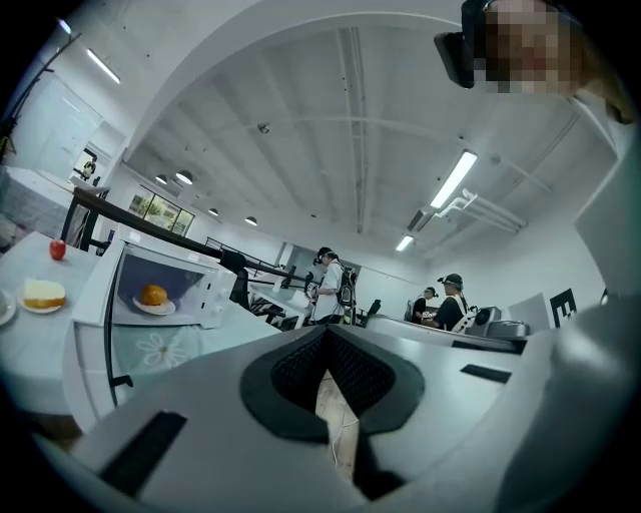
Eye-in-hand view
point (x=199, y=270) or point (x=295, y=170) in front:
Point (x=199, y=270)
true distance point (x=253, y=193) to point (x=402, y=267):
6.04 metres
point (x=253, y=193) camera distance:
5.05 metres
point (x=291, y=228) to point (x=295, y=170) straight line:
2.56 metres
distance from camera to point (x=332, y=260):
1.67 metres
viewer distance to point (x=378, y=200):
3.55 metres
